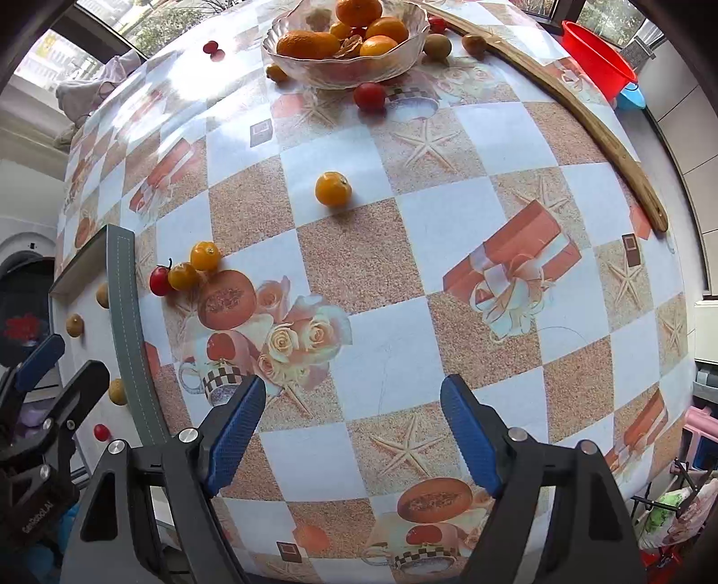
how far apart the surface at (x=547, y=442) and the surface at (x=439, y=198)
Answer:
7.2in
Guess how far the lone orange-yellow tomato near (x=333, y=189) is from the lens.
Answer:
5.9in
